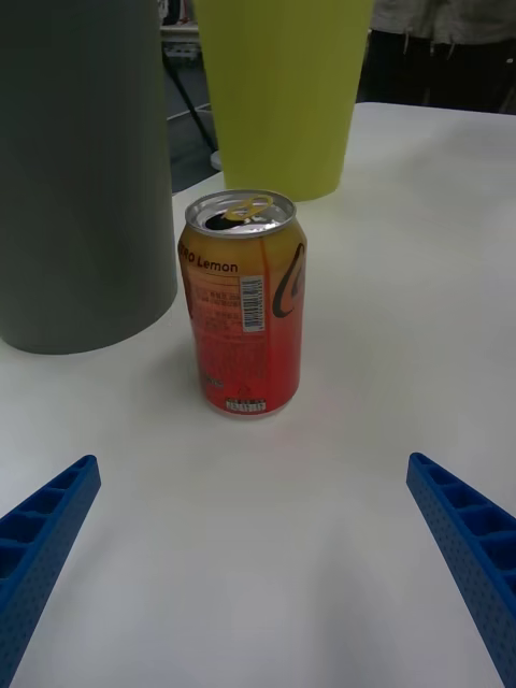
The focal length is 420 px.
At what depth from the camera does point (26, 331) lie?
0.303 metres

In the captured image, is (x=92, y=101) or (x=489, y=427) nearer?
(x=92, y=101)

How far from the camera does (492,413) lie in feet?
0.852

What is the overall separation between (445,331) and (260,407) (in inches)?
6.47

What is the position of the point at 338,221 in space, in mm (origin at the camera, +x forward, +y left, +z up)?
(474, -92, 140)

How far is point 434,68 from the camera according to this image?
1224mm

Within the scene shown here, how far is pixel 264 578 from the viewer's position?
0.192 m

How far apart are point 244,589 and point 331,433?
0.325ft

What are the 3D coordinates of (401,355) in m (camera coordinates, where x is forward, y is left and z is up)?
(0.302, -0.104, -0.006)

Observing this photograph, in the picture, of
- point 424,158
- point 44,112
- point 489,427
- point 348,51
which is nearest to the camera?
point 44,112

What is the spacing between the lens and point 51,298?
0.283 metres

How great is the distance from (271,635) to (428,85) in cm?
149.7

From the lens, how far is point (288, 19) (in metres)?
0.385

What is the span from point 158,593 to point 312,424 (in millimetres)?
123

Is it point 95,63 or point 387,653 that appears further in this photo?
point 95,63

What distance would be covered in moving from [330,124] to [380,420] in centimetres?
36.3

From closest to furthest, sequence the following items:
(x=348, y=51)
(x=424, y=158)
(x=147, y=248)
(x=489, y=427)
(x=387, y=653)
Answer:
(x=387, y=653)
(x=489, y=427)
(x=147, y=248)
(x=348, y=51)
(x=424, y=158)

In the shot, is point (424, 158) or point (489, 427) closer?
point (489, 427)

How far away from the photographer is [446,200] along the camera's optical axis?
1.675 ft

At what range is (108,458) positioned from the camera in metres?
0.244

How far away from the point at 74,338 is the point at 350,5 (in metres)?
0.395

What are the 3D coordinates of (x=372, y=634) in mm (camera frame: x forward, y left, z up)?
(174, -48, -120)

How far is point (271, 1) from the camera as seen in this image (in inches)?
14.76
